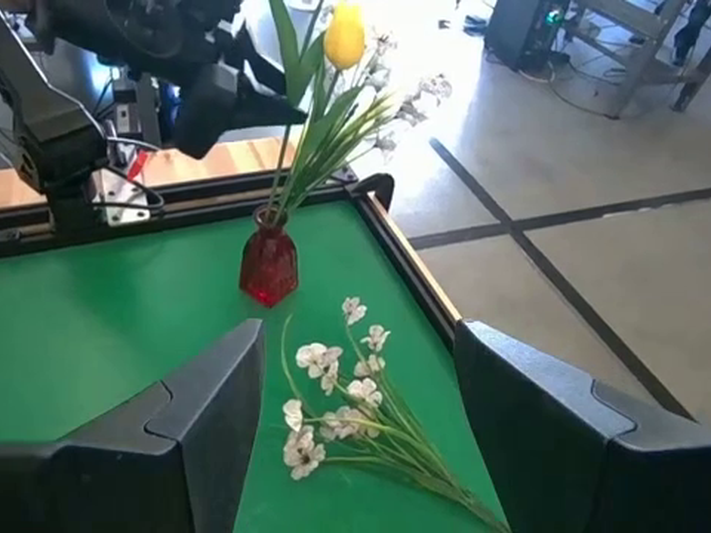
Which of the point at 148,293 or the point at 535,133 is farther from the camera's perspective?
the point at 535,133

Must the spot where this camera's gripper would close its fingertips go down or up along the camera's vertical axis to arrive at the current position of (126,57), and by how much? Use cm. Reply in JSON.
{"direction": "up", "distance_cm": 17.6}

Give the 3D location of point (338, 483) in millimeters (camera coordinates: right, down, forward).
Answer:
(-16, 190, 422)

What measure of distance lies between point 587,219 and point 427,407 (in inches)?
78.90

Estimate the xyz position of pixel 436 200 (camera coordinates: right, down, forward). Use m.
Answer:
(0.356, -0.294, 2.166)

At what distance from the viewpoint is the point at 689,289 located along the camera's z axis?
1966 millimetres

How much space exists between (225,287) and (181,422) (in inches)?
20.36

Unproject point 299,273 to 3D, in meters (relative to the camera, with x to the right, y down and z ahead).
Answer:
(-0.070, 0.008, 0.594)

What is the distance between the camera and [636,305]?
73.41 inches

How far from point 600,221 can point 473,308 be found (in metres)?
0.902

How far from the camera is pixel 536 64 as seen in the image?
3.425 metres

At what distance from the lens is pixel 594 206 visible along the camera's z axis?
2.294 meters

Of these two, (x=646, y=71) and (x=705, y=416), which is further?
(x=646, y=71)

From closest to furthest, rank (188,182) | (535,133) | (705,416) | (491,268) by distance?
(188,182)
(705,416)
(491,268)
(535,133)

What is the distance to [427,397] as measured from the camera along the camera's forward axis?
0.496 m

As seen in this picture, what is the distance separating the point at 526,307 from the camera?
1.780 m

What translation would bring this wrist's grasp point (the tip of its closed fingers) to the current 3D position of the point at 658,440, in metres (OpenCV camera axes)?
(0.032, 0.003, -0.050)

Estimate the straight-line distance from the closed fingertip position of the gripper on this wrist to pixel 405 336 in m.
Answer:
0.445

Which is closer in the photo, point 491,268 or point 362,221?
point 362,221

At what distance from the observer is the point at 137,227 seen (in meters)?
0.598

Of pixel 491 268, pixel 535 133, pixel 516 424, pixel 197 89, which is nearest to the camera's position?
pixel 516 424

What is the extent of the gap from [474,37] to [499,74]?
626mm

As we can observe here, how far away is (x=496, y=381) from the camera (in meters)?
0.087

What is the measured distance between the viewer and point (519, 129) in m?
2.741

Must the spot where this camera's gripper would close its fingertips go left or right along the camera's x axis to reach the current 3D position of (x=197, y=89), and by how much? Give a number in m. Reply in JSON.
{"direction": "left", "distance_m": 0.115}

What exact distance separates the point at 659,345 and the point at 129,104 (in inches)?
84.42
